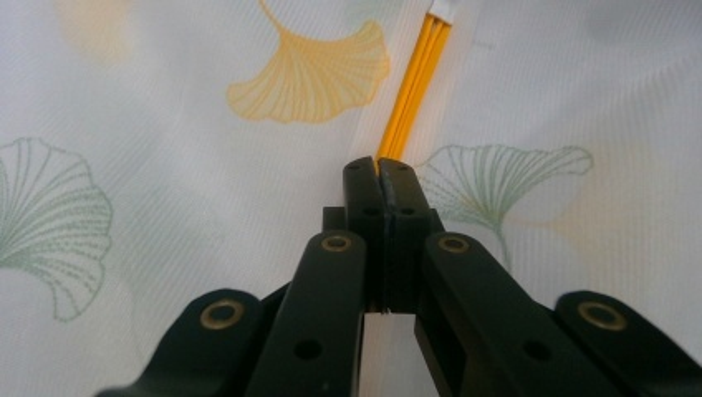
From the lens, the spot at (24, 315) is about 4.3 in away.
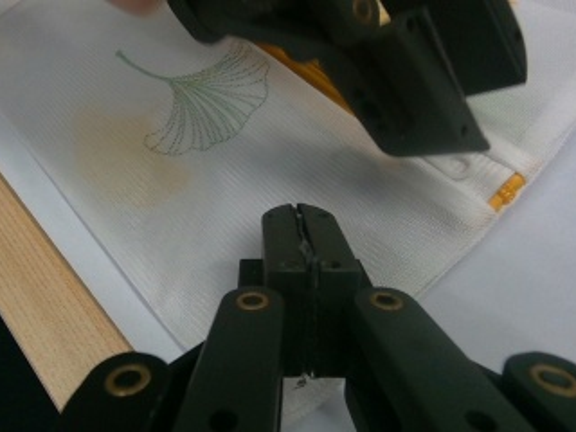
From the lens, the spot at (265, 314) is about 2.5 in away.
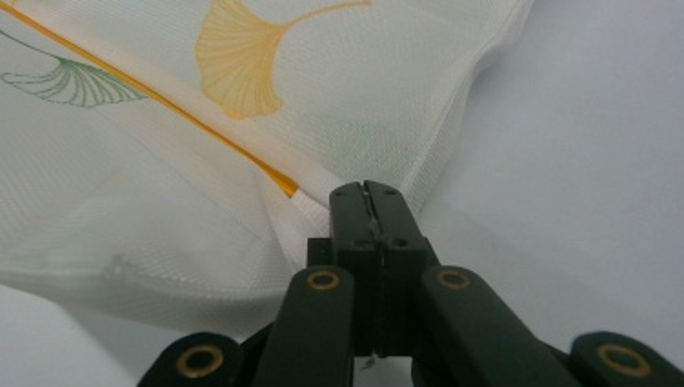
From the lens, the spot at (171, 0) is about 6.9 in away.
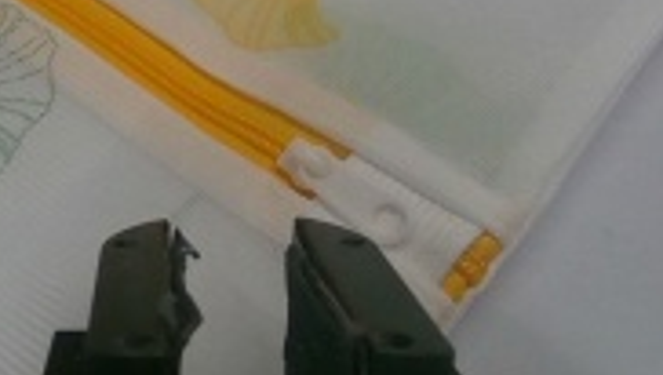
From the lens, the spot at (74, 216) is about 5.0 in away.
